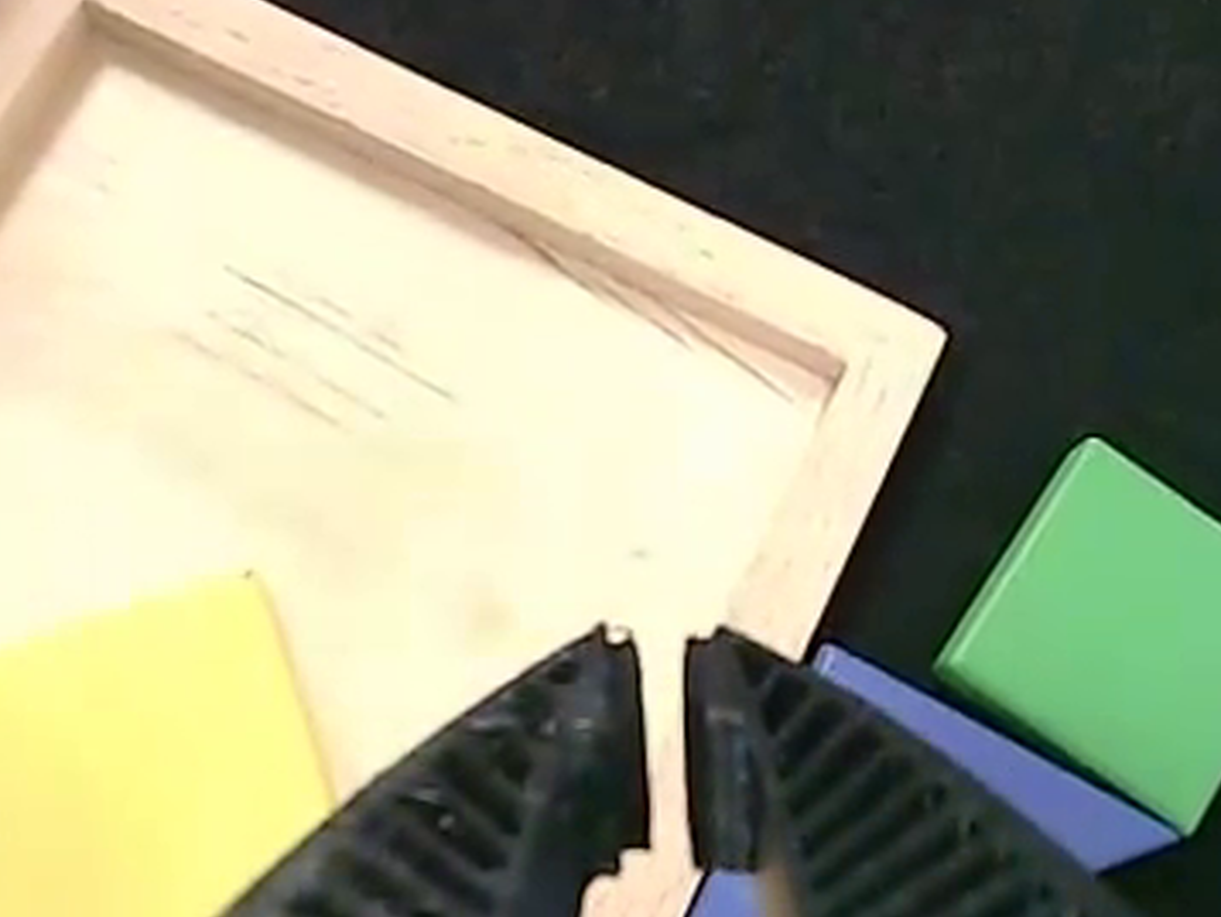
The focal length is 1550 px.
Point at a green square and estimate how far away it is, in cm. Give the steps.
Pixel: (1130, 631)
Endpoints: (1061, 750), (1207, 519)
Size in the image = sqrt((1207 - 1061)^2 + (750 - 519)^2) = 273 px
True size ≈ 3.5 cm
Distance from the camera = focal length * true size / size in the image = 1550 * 3.5 / 273 = 19.9 cm
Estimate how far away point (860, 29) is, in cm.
21.1
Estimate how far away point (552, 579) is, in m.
0.184
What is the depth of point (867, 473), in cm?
19.1
